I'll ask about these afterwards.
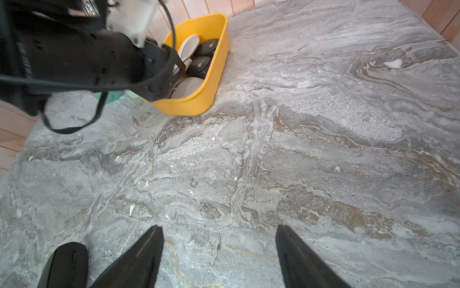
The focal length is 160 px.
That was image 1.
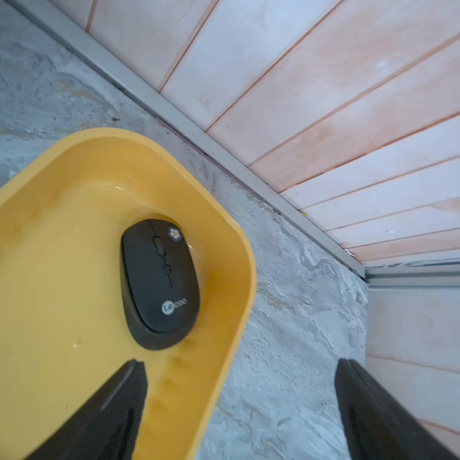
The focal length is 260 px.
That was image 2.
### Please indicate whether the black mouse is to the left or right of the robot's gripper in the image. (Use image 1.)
Left

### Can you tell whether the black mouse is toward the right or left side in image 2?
Left

